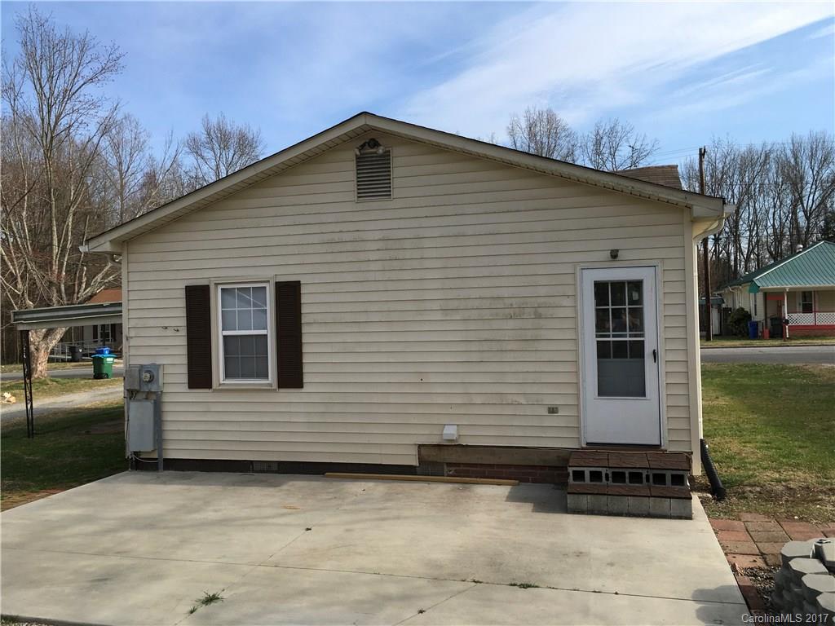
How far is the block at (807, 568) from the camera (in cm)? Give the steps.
Opposite edges: (789, 575), (826, 569)
True size ≈ 24.8 cm
Apparent size = √((826 − 789)² + (575 − 569)²) = 37 px
Focal length ≈ 700 px
Depth = focal length × true size / apparent size = 700 × 24.8 / 37 = 469.2 cm
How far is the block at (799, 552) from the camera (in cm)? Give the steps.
Opposite edges: (780, 555), (814, 544)
True size ≈ 25.0 cm
Apparent size = √((814 − 780)² + (555 − 544)²) = 36 px
Depth = focal length × true size / apparent size = 700 × 25.0 / 36 = 486.1 cm
